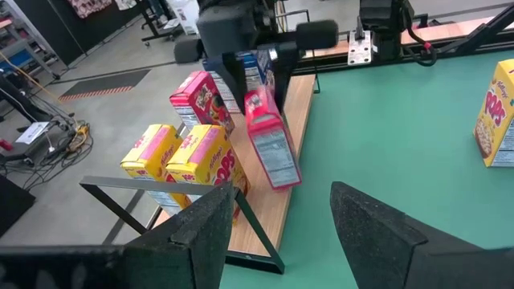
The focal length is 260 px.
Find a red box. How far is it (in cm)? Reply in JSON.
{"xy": [268, 131], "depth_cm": 28.4}
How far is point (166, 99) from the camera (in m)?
2.67
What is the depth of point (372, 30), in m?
0.54
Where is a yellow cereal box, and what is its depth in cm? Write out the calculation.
Location: (493, 132)
Endpoints: (493, 76), (493, 165)
Apparent size = 165 - 76 = 89 px
Actual size ~ 11.6 cm
Distance = focal length * actual size / apparent size = 260 * 11.6 / 89 = 33.9 cm
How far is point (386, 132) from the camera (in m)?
0.45
